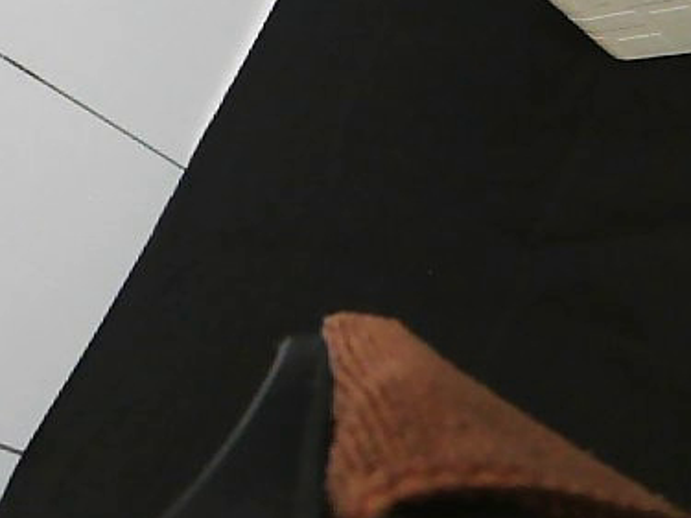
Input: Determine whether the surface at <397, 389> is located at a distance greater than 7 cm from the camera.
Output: yes
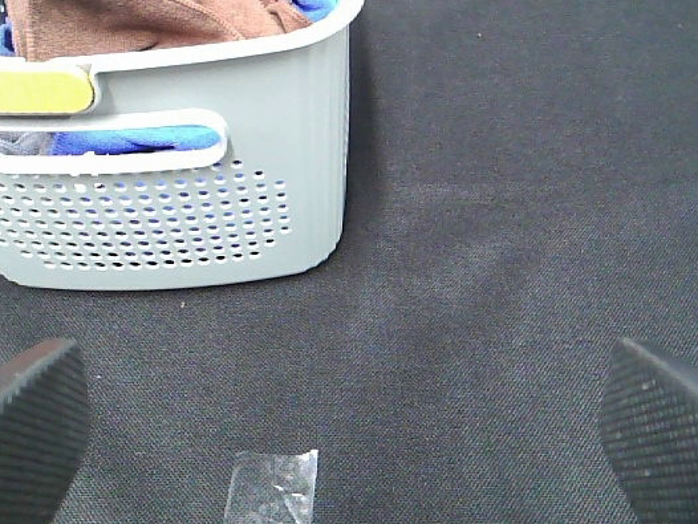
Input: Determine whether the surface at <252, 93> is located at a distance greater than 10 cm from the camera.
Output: yes
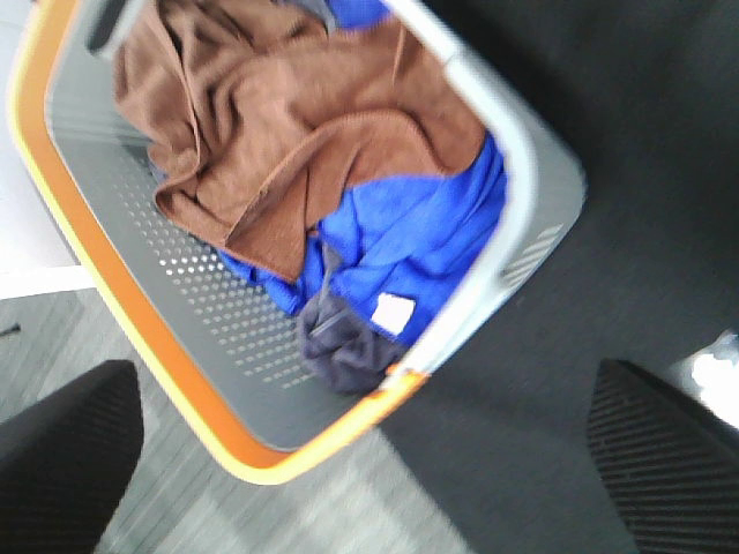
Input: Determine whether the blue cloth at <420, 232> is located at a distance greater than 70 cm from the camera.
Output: no
